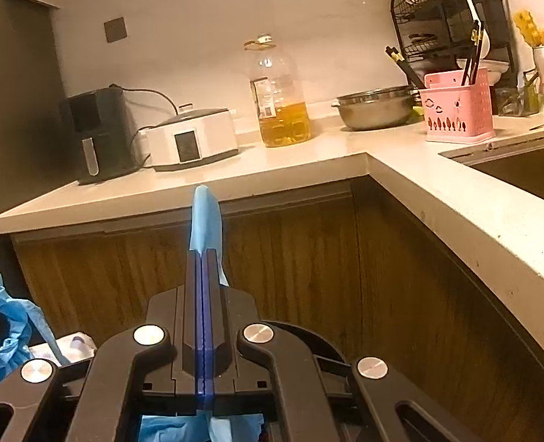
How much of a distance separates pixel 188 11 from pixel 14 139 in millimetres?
767

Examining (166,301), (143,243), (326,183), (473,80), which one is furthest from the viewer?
(143,243)

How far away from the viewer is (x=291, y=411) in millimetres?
65

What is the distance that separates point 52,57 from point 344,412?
151.0cm

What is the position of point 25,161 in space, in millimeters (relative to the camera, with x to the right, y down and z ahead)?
(-780, -175, 959)

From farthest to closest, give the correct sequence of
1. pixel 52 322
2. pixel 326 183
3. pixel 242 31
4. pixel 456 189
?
pixel 242 31, pixel 52 322, pixel 326 183, pixel 456 189

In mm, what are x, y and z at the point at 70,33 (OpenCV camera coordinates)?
(-784, -743, 1147)

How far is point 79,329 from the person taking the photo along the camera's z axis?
2.993 feet

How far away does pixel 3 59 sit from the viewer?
837 millimetres

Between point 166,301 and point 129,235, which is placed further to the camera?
point 129,235

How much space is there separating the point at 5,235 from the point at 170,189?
551 millimetres

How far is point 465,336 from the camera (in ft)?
1.28

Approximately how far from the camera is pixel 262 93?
1.03 m

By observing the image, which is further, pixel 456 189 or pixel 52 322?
pixel 52 322

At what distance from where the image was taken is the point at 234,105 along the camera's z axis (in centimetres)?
124.3

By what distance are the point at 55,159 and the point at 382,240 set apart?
110.5 centimetres

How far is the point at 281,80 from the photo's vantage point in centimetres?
102.2

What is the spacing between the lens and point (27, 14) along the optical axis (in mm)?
945

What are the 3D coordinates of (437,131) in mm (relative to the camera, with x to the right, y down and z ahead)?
(350, -170, 686)

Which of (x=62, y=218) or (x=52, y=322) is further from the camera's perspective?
(x=52, y=322)

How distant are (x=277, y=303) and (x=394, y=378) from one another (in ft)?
2.65

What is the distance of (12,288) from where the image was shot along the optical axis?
32.95 inches

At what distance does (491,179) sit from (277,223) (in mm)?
484
